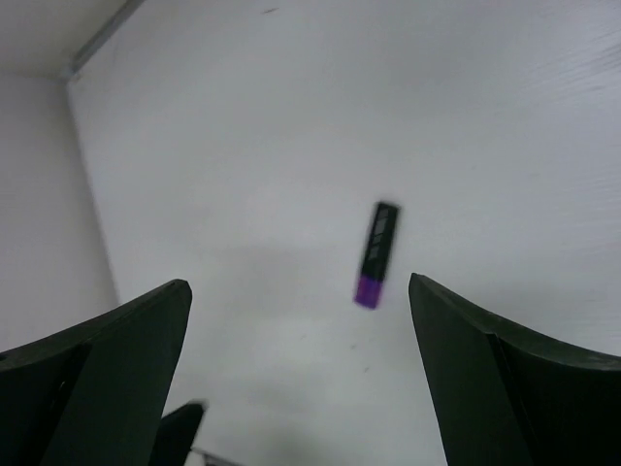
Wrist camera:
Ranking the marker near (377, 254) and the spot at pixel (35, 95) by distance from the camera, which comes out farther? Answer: the spot at pixel (35, 95)
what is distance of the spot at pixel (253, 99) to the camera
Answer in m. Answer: approximately 0.437 m
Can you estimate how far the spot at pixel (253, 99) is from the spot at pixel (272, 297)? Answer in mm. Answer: approximately 236 mm
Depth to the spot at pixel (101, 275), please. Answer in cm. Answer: approximately 76.4 cm
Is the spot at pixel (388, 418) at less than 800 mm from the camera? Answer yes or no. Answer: yes
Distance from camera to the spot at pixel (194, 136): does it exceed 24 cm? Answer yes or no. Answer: yes
